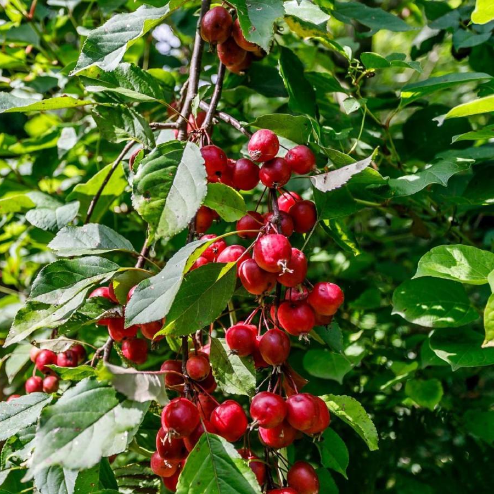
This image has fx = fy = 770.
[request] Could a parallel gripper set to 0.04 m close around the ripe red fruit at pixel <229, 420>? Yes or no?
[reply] Yes
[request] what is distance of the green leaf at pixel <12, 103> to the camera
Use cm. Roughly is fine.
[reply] 43 cm, roughly.
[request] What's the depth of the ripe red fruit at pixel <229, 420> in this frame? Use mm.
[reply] 369 mm from the camera.
